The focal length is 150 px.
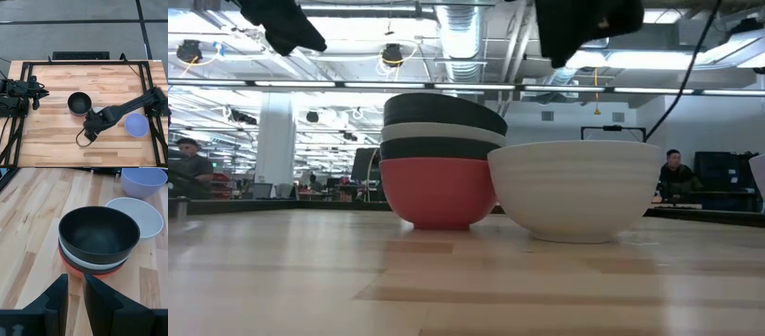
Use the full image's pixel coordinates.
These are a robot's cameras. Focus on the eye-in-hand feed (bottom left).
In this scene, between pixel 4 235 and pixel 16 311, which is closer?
pixel 16 311

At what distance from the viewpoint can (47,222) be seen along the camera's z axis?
45.9 centimetres

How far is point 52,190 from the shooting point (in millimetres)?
560

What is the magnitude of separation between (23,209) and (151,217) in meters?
0.386

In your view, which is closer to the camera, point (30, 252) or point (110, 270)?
point (110, 270)

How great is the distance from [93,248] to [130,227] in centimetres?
8.9

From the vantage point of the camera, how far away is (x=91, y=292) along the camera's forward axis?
8.4 centimetres

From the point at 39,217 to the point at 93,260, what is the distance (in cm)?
28.4

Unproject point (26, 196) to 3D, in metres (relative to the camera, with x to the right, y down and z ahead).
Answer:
(-0.207, -0.200, 0.520)

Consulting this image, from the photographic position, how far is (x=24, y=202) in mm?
500

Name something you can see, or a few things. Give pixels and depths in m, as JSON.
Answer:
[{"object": "lavender-blue bowl", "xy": [143, 179], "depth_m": 0.618}]

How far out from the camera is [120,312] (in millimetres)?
58

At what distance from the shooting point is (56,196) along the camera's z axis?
54.2cm

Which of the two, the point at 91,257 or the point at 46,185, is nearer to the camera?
the point at 91,257

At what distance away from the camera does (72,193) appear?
0.563 metres

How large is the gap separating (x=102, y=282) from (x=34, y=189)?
1.856 ft

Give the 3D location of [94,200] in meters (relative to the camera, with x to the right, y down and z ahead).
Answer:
(0.035, -0.187, 0.558)

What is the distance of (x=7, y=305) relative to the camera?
0.301m
